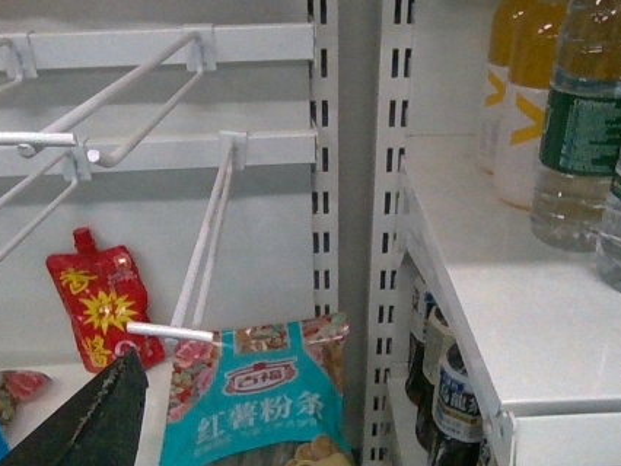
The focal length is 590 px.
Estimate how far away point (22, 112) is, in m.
0.53
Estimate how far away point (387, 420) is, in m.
0.75
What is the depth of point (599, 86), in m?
0.37
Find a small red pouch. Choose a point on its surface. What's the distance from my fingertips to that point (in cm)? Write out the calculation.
Where the fingertips would meet: pixel (381, 380), depth ≈ 10.0 cm
Small red pouch: pixel (104, 294), depth ≈ 63.4 cm
Ahead = object depth − fingertip depth = 63.4 − 10.0 = 53.4 cm
Right of the fingertips ≈ -25.3 cm
Down from the fingertips ≈ 2.9 cm
Total distance = √(ahead² + right² + down²) = √(53.4² + (-25.3)² + 2.9²) = 59.2 cm
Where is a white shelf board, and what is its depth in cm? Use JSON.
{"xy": [544, 334], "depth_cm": 35.0}
